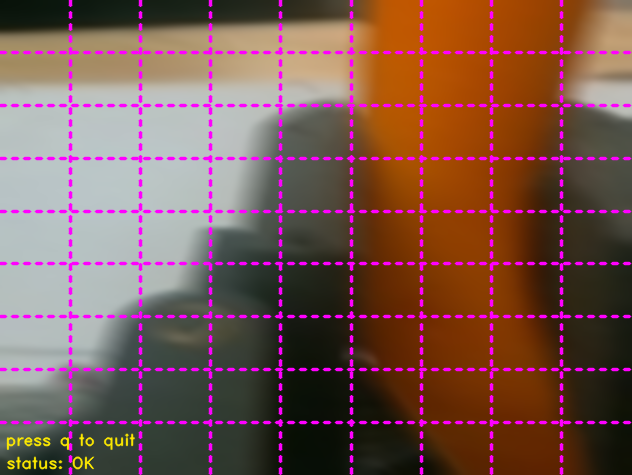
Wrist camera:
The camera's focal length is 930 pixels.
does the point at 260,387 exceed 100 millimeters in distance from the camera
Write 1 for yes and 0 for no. 0
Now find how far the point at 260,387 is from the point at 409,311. Approx. 33 millimeters.
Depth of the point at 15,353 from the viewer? Approx. 352 millimeters.
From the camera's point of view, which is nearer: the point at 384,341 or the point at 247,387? The point at 247,387.
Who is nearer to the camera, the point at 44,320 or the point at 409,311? The point at 409,311.
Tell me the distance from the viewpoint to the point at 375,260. Approx. 96 millimeters.
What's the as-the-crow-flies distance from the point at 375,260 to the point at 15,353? Approx. 284 millimeters.
